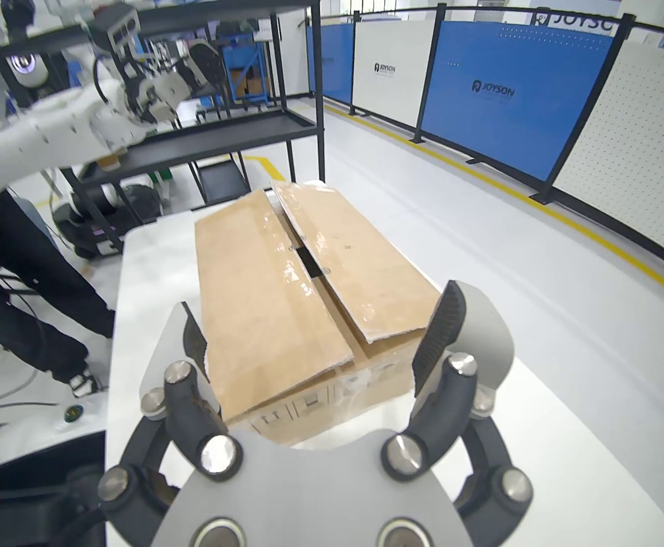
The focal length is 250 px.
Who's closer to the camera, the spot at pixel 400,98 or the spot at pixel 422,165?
The spot at pixel 422,165
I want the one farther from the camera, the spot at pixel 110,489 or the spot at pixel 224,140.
The spot at pixel 224,140
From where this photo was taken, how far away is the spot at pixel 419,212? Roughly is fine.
1.8 m
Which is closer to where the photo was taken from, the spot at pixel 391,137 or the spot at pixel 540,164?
The spot at pixel 540,164
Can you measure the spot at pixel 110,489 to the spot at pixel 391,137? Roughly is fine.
3.3 m
